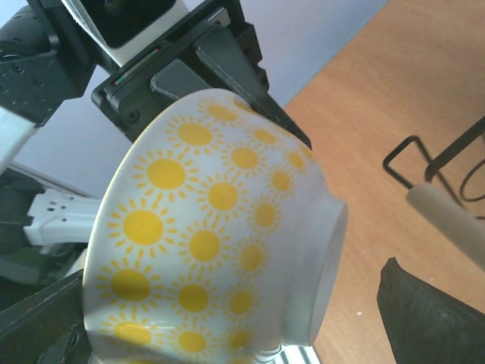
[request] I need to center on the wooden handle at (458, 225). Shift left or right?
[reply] For the wooden handle at (458, 225), it's right.
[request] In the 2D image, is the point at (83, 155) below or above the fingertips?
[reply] The point at (83, 155) appears above the fingertips in the 2D image.
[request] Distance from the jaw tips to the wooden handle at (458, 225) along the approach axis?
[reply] 68 mm along the approach axis.
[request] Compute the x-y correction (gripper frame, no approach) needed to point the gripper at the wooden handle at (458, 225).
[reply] It's 122 mm right and 23 mm down in the gripper's frame.
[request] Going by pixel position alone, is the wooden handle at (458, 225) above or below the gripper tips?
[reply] The wooden handle at (458, 225) appears above the gripper tips in the photo.
